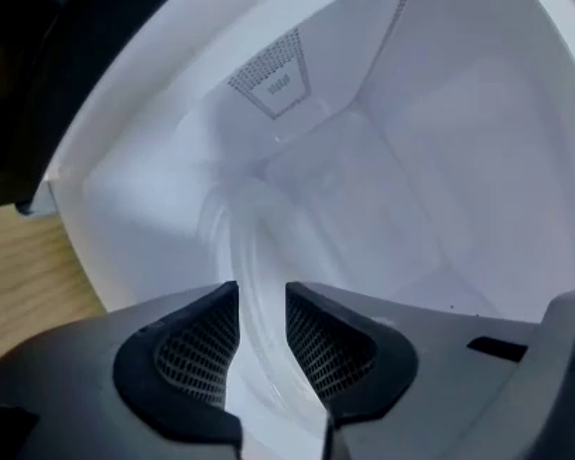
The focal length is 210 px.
Prompt: Estimate the camera's range to point (344, 225). Measure in mm. A rough figure will do. Tell me briefly.
Response: 314 millimetres from the camera.

Prompt: Which one is more distant from the lens: point (115, 253) or point (423, 256)? Answer in a sentence.
Response: Point (423, 256) is further.

Prompt: Please report how much more distance separates the camera from point (414, 274) than from point (345, 69). Measure in mm. A rough figure will do. Tell me briefly.
Response: About 166 millimetres.

Prompt: closest to cam between point (156, 134) and point (329, 64)? Tell me briefly.
Response: Closer: point (156, 134)

Prompt: distance point (115, 253) and point (344, 225)
Measure in mm. A rough figure will do. Tell me briefly.
Response: Somewhere around 285 millimetres.

